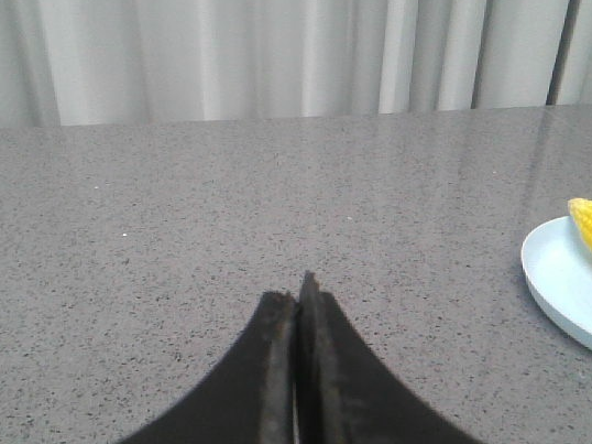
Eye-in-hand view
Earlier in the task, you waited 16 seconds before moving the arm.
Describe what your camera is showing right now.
I see a mostly empty grey speckled surface with a white plate holding something yellow at the right edge, a pale ridged backdrop behind, and a dark blurry shape from my gripper at the bottom.
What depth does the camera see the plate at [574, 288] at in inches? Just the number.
15.8
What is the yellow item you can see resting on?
The yellow item is resting on a white plate.
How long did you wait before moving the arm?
16 seconds.
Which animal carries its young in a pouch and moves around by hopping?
A kangaroo carries its young in a pouch and hops.
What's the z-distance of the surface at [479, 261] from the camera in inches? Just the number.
17.1
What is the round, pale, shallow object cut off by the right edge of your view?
It looks like a plate.
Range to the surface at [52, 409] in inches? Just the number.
12.2
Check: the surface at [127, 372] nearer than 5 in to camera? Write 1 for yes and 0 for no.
0
